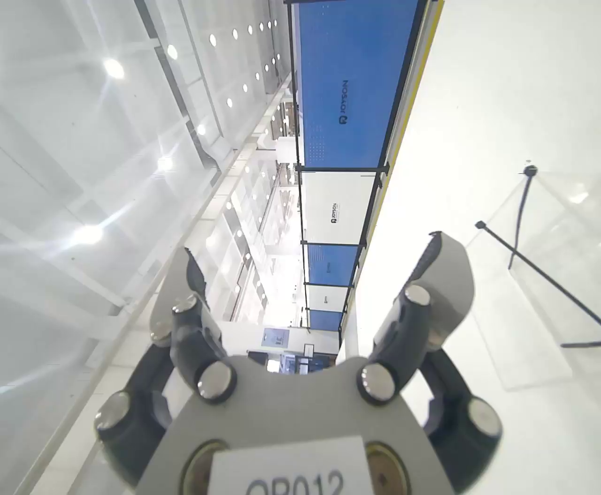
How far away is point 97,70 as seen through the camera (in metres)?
2.99

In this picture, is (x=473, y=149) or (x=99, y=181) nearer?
(x=473, y=149)

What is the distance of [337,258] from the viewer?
3.66 meters

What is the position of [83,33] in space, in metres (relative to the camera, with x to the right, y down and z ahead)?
(-2.980, -2.721, 2.745)

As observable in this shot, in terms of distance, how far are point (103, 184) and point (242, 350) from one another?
411.6cm

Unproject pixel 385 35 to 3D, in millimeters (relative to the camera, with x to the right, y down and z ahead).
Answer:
(608, -1510, 1600)

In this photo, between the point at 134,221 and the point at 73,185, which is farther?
the point at 134,221

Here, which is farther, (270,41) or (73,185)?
(270,41)

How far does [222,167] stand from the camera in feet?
18.62

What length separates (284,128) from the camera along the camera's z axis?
667.5cm

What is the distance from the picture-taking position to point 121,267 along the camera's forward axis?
3728 mm

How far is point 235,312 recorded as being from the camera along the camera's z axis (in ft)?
20.98

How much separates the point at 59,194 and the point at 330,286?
14.393ft

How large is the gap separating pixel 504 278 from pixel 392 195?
31.5 centimetres

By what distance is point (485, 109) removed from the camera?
0.21 m

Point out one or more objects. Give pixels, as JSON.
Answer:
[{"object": "clear tray", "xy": [530, 357]}]

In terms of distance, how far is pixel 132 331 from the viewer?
4.10 m

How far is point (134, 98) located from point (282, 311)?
5911 mm
